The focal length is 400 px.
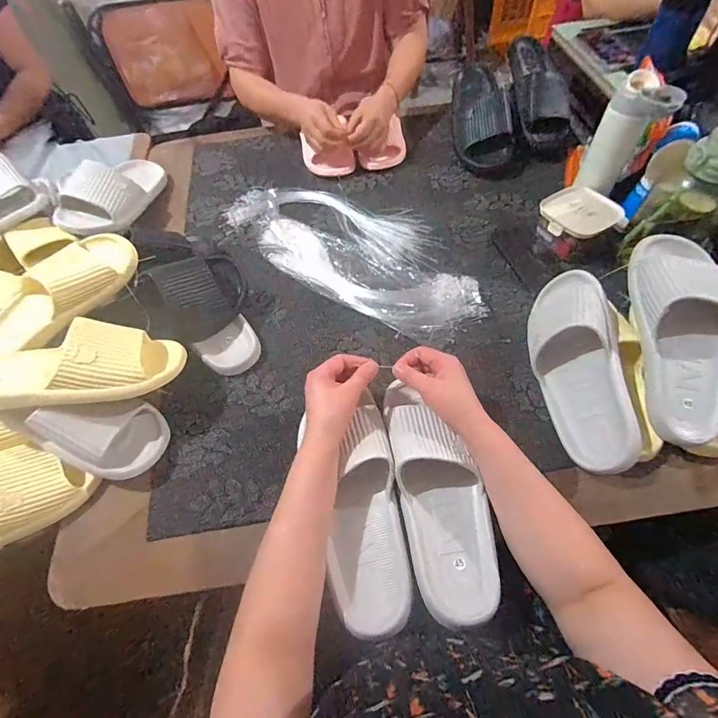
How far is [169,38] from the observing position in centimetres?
206.8

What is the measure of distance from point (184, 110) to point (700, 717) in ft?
9.341

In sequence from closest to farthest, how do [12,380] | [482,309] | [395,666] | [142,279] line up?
1. [395,666]
2. [12,380]
3. [142,279]
4. [482,309]

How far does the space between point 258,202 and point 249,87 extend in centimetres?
30.6

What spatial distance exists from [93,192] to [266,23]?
1.781 feet

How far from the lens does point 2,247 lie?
0.711 m

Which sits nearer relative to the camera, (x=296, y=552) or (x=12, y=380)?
(x=296, y=552)

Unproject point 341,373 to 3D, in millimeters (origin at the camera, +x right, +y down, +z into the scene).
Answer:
(-22, 18, 499)

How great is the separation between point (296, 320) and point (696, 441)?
1.841ft

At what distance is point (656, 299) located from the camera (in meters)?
0.501

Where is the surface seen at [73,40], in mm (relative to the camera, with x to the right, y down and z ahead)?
(-1378, -1535, 1924)

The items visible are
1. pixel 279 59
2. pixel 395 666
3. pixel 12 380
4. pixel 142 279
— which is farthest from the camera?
pixel 279 59

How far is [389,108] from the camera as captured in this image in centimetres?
81.9

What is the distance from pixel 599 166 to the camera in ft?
2.243

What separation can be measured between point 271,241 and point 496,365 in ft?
1.496

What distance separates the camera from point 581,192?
2.275ft

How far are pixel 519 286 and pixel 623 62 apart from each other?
1.958 ft

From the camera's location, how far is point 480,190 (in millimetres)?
811

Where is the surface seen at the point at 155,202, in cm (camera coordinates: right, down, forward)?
(-42.6, -32.9, 83.5)

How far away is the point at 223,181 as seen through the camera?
0.875m

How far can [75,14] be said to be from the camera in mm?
1897

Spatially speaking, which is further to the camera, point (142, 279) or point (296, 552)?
point (142, 279)

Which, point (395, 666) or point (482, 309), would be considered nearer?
point (395, 666)
